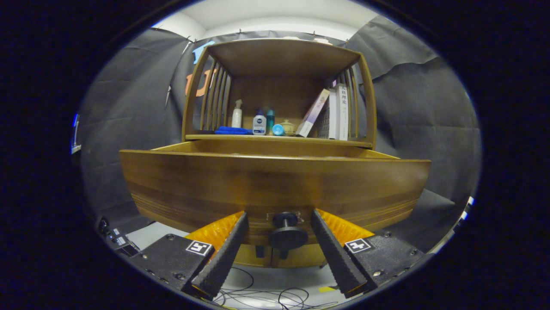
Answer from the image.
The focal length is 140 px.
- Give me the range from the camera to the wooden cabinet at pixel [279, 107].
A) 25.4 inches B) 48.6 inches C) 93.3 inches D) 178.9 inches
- A
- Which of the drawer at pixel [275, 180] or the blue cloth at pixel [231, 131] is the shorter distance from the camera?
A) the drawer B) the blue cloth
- A
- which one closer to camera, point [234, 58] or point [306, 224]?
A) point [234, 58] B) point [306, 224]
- B
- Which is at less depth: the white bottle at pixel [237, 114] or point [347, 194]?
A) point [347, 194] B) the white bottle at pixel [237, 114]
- A
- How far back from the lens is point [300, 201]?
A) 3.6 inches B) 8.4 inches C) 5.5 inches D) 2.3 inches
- C
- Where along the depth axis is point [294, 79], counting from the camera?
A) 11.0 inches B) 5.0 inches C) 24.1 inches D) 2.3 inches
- C
